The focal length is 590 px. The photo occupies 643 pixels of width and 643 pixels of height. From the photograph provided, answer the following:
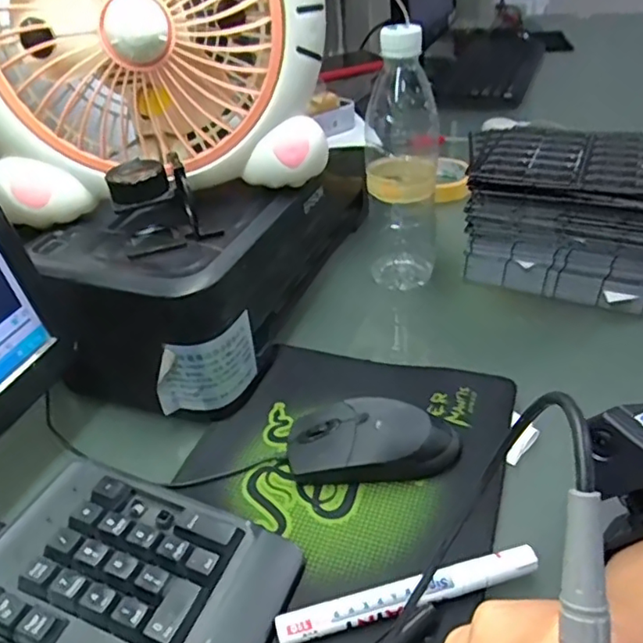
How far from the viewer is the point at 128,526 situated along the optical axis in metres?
0.335

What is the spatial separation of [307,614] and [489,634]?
17.3 centimetres

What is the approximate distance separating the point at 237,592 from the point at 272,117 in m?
0.320

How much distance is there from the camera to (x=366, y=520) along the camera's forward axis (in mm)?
366

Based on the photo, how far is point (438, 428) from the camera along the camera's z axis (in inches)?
15.57

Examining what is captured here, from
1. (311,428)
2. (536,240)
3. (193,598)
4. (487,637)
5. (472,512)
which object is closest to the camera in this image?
(487,637)

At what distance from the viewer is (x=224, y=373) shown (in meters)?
0.424

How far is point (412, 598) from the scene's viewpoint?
1.017 feet

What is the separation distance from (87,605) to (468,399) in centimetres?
27.7

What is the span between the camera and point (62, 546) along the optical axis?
323mm

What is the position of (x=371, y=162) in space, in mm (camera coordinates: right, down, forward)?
(44, -140, 523)

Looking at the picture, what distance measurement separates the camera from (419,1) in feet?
3.882

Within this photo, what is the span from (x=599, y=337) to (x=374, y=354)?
24.3 centimetres

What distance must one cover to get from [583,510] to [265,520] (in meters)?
0.279

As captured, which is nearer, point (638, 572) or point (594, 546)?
point (594, 546)

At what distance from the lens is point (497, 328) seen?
0.581m

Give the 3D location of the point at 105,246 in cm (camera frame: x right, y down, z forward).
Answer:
(-15.1, -5.3, 41.7)

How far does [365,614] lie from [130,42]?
35.7cm

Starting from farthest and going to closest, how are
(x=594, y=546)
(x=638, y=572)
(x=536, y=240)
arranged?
(x=536, y=240) → (x=638, y=572) → (x=594, y=546)

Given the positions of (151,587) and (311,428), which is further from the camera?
(311,428)

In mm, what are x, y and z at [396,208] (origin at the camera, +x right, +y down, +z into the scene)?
(66, -100, 525)

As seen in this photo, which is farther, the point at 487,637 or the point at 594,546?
the point at 487,637

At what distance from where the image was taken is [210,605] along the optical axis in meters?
0.310
